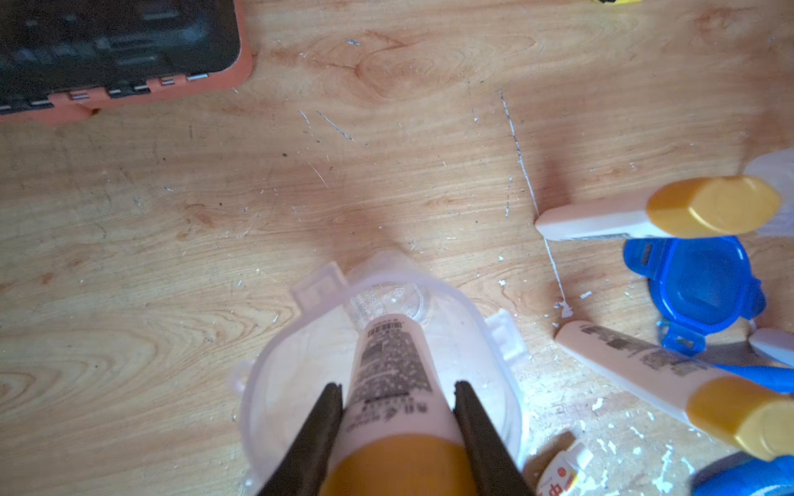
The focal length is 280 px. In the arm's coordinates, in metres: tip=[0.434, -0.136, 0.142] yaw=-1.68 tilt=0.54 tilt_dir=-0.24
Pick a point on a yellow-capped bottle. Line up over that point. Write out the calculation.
Yellow-capped bottle: pixel (389, 369)
Where the gripper would land: (401, 397)
Gap right in the image ≈ -0.004 m
Gap up in the image ≈ 0.012 m
Image right, in the arm's axes = (cos(yaw), sin(yaw)) = (cos(-1.68), sin(-1.68)) = (-0.109, -0.994)
Image up, in the arm's axes = (-sin(yaw), cos(yaw)) = (0.994, -0.109)
Move = gap right · image right + gap up · image up = -0.004 · (-0.109, -0.994) + 0.012 · (0.994, -0.109) = (0.012, 0.003) m
Target = tip + move = (0.434, -0.136) + (0.012, 0.003) = (0.446, -0.133) m
Length of the move = √(0.012² + 0.003²) = 0.012 m
Lined up to begin with (within 0.02 m)? 0.012 < 0.02, so yes
